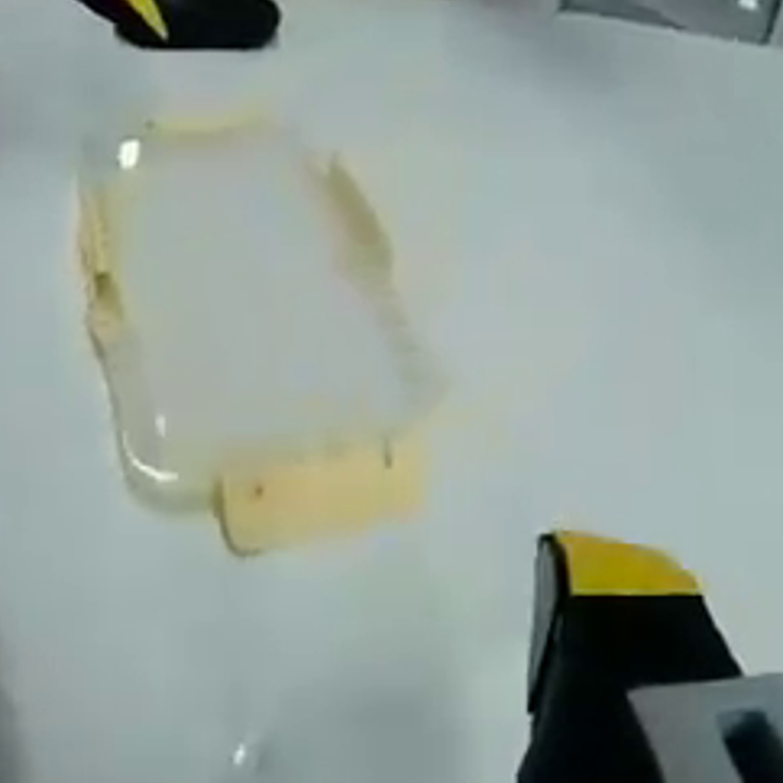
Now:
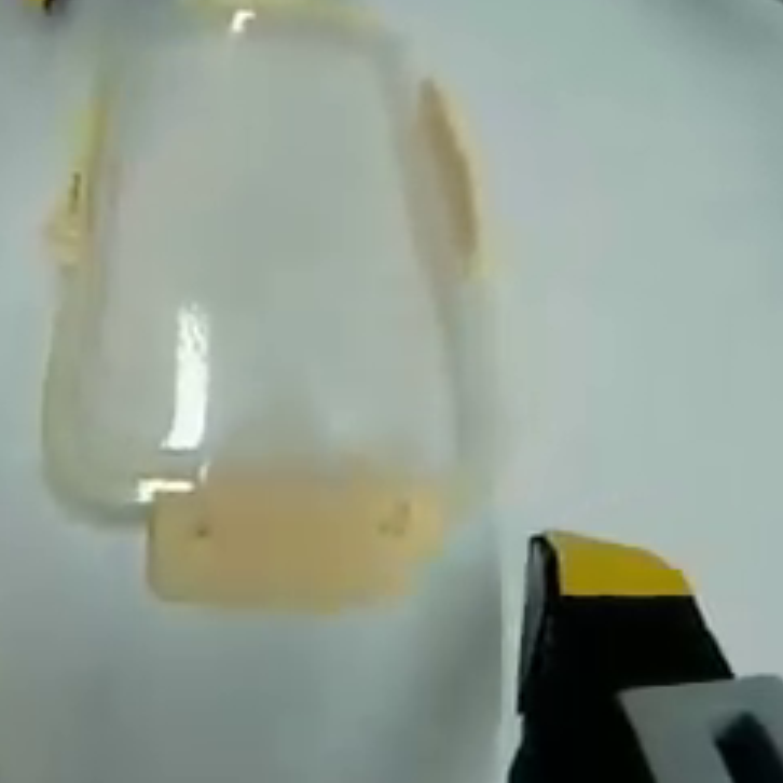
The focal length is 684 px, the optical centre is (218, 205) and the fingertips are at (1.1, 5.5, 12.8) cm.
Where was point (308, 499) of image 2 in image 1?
[323, 457]
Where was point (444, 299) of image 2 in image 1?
[378, 307]
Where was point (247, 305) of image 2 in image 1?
[238, 345]
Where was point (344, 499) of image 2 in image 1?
[347, 452]
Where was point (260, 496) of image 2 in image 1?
[292, 463]
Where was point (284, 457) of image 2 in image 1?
[295, 434]
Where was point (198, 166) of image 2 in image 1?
[175, 254]
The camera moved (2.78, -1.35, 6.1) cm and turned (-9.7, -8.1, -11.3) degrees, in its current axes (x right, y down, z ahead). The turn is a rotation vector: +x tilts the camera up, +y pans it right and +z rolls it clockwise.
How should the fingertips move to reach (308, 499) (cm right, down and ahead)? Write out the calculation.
In image 1: (323, 457)
Lens distortion: significant, but it mostly cancels in the depth
With the camera's turn undone = (323, 457) rotated by (9.7, 8.1, 11.3) degrees = (377, 362)
Parallax in y = 362 - 499 = -137 px
Pixels from centre = 362 - 205 = 157 px
Depth = (focal length * move down - pixels from centre * move ahead) / parallax = (684 * (-1.35) - 157 * 6.1) / (-137) = (-923.4 - 957.7) / (-137) = -1881.1 / (-137) = 13.7 cm
Right of the camera: about 2.0 cm
Down from the camera: about 6.3 cm
From the fingertips = (right, down, depth) - fingertips = (2.0, 6.3, 13.7) - (1.1, 5.5, 12.8) = (0.9, 0.8, 0.9) cm
Is that point where the fingertips would close? maybe
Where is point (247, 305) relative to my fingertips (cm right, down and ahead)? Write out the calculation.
In image 1: (238, 345)
Lens distortion: small
With the camera's turn undone = (238, 345) rotated by (9.7, 8.1, 11.3) degrees = (318, 239)
Parallax in x = 318 - 247 = 71 px
Pixels from centre = 318 - 218 = 100 px
Depth = (focal length * move right - pixels from centre * move ahead) / parallax = (684 * 2.78 - 100 * 6.1) / 71 = (1901.52 - 610) / 71 = 1291.52 / 71 = 18.2 cm
Right of the camera = (x - centre x) * depth / focal length = (247 - 218) * 18.2 / 684 = 0.8 cm
Down from the camera = (y - centre y) * depth / focal length = (305 - 205) * 18.2 / 684 = 2.7 cm
From the fingertips = (right, down, depth) - fingertips = (0.8, 2.7, 18.2) - (1.1, 5.5, 12.8) = (-0.3, -2.8, 5.4) cm
Is that point where the fingertips would close? no
